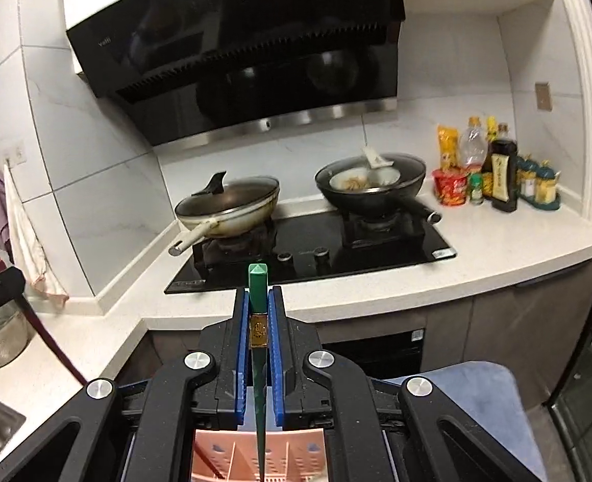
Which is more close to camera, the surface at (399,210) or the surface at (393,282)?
The surface at (393,282)
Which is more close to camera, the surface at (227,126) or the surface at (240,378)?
The surface at (240,378)
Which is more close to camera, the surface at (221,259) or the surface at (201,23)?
The surface at (201,23)
